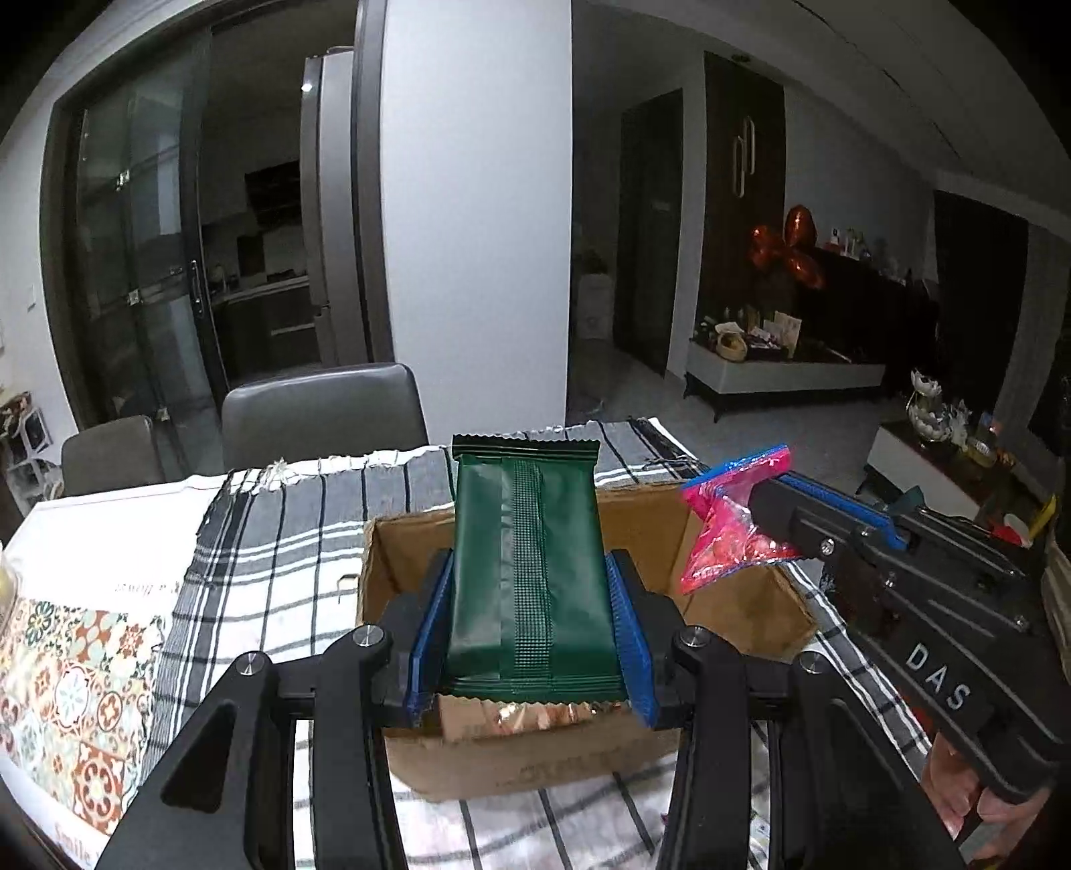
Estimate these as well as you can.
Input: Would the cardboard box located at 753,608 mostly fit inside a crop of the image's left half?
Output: No.
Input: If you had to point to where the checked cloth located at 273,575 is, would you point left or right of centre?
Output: Left.
